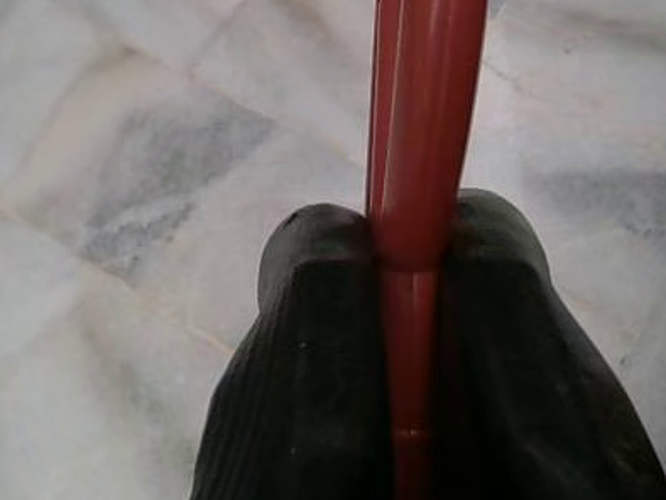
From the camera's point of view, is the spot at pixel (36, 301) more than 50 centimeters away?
yes

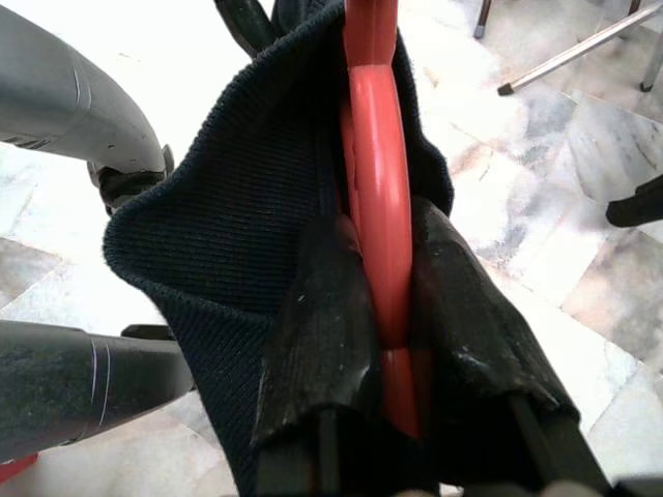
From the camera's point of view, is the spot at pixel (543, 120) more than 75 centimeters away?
yes

